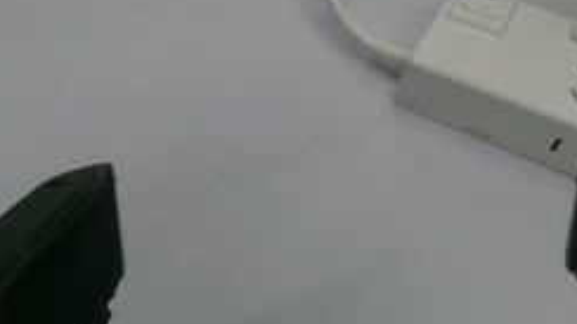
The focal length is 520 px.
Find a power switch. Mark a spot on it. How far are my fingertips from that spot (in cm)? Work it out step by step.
Where the fingertips would meet: at (334, 188), depth: about 11.4 cm
Power switch: at (481, 8), depth: about 25.1 cm
Ahead = object depth - fingertip depth = 25.1 - 11.4 = 13.7 cm
Right of the fingertips: about 8.4 cm
Down from the fingertips: about -7.9 cm
Distance = sqrt(ahead^2 + right^2 + down^2) = sqrt(13.7^2 + 8.4^2 + (-7.9)^2) = 17.9 cm
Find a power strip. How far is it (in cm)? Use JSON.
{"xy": [514, 74], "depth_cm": 22.0}
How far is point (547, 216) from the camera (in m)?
0.200
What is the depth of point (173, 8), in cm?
27.1
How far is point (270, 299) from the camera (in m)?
0.165
